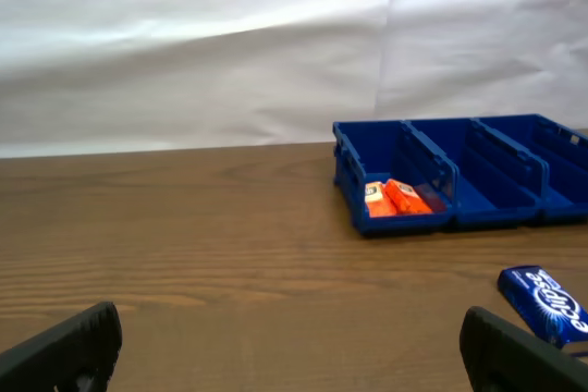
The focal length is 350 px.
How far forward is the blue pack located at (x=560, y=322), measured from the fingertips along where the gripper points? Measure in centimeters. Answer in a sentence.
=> The blue pack located at (x=560, y=322) lies ahead of the gripper tips, along the gripper axis, by 13.5 centimeters.
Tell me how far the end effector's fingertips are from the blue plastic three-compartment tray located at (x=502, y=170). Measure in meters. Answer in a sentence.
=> The blue plastic three-compartment tray located at (x=502, y=170) lies roughly 0.421 meters from the fingertips.
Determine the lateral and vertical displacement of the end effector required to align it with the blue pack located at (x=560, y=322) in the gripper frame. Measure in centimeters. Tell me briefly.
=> Go 20.0 centimeters to the right and 12.7 centimeters down.
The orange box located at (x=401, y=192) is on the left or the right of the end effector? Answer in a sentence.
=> To line up with the orange box located at (x=401, y=192), the gripper must shift right.
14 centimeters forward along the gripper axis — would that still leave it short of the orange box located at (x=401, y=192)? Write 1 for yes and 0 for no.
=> 1
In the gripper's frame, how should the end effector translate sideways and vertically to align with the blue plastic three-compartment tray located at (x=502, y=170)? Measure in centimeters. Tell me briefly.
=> You'd move 24.1 centimeters to the right and 8.5 centimeters down.
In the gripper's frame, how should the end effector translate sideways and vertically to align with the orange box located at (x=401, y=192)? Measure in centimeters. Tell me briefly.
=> It's 11.3 centimeters to the right and 9.7 centimeters down.
